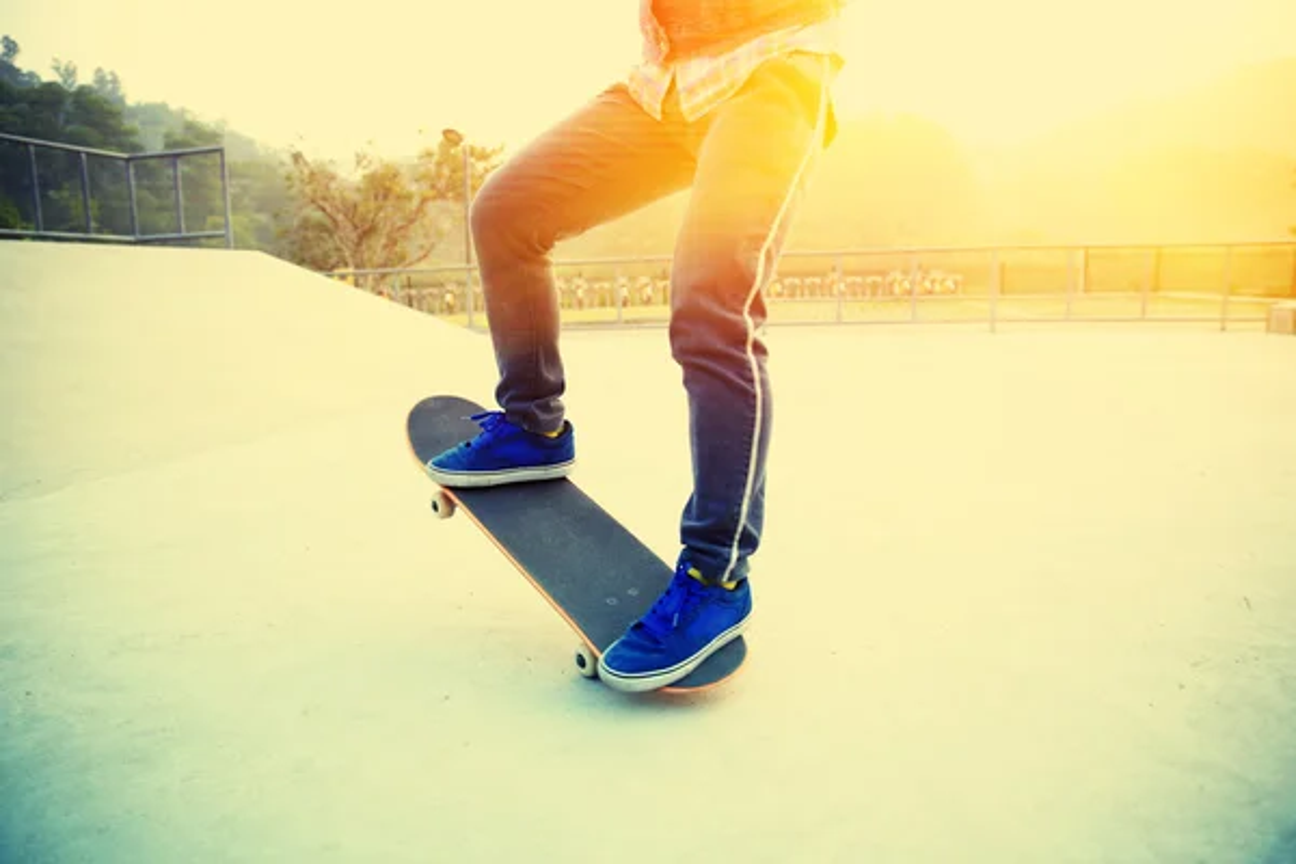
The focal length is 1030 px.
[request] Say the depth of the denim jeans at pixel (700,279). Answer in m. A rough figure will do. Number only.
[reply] 1.5
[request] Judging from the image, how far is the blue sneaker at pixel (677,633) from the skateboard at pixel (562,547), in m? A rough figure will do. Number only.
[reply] 0.3
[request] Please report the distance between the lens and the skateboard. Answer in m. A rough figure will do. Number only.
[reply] 1.7
